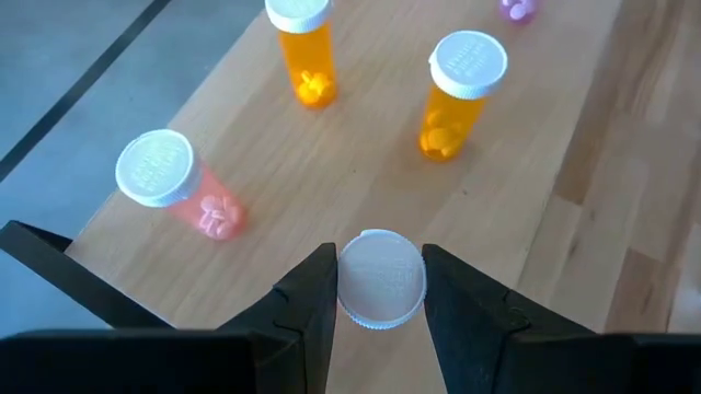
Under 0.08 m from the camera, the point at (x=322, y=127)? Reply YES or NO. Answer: NO
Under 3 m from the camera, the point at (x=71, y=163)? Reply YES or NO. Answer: YES
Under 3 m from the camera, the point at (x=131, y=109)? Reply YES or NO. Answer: YES
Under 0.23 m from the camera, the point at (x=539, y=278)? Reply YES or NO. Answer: NO
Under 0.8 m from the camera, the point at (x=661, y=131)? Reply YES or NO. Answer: YES
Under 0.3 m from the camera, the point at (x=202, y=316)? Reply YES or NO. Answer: YES
